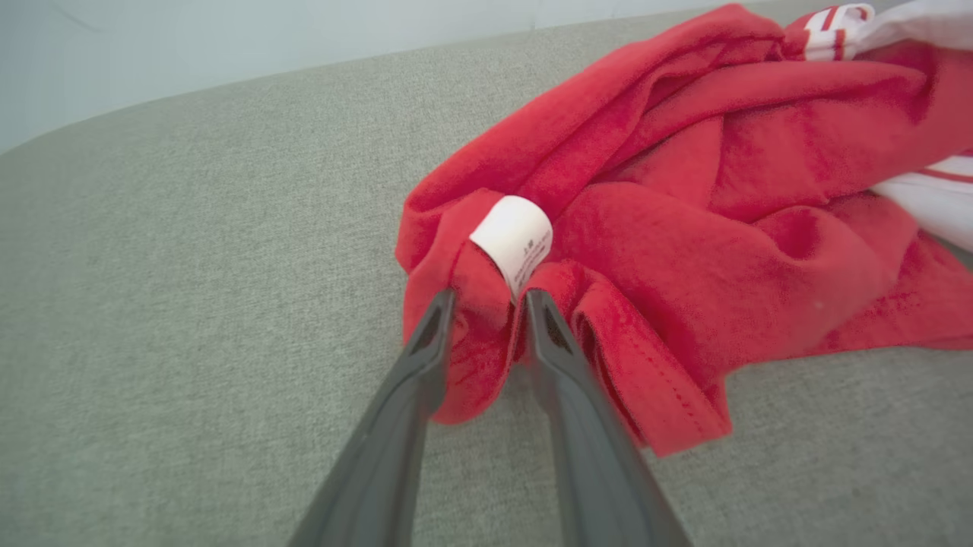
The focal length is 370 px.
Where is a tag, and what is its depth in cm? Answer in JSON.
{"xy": [516, 238], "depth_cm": 10.3}
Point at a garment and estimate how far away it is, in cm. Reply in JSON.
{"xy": [722, 227], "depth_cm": 9.5}
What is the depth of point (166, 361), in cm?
13.5
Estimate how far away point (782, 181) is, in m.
0.118
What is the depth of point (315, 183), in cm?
18.1
